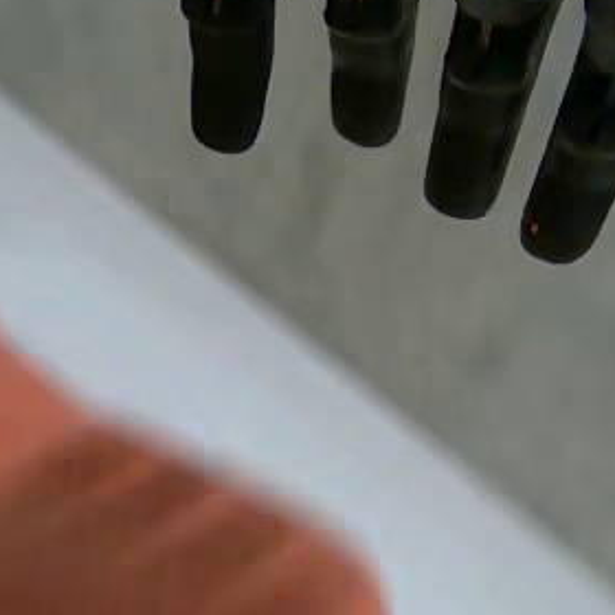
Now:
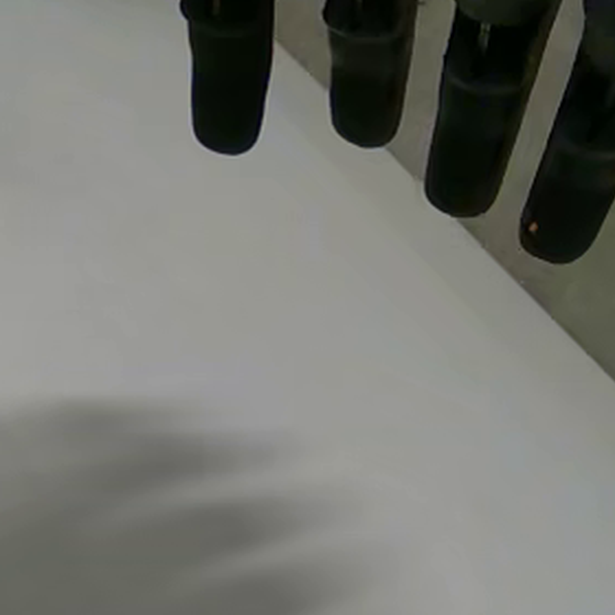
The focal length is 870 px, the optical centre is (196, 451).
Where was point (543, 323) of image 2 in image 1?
[258, 316]
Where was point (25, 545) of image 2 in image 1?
out of view
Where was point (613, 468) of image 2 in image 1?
[332, 454]
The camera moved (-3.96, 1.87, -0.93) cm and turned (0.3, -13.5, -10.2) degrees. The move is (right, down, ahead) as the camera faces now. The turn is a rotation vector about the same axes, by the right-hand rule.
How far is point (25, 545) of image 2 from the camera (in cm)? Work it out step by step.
In image 1: out of view, so can't triangulate
Depth ≈ 19.1 cm
